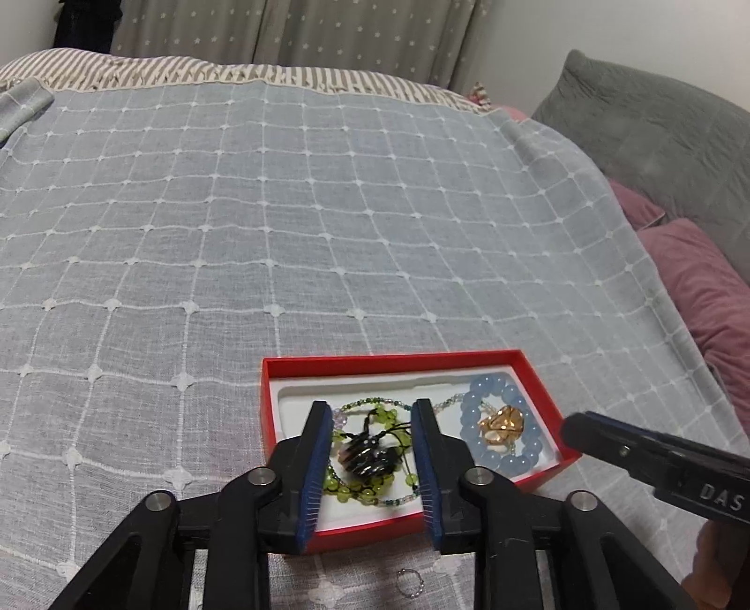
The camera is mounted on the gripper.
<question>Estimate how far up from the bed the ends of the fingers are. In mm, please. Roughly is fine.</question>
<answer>88 mm</answer>
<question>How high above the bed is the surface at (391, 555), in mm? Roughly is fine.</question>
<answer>0 mm</answer>
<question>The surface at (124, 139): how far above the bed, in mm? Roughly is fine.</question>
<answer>41 mm</answer>
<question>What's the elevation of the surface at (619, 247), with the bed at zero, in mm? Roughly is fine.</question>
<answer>85 mm</answer>
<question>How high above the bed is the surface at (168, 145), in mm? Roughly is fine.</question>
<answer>32 mm</answer>
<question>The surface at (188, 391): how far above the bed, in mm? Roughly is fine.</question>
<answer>0 mm</answer>
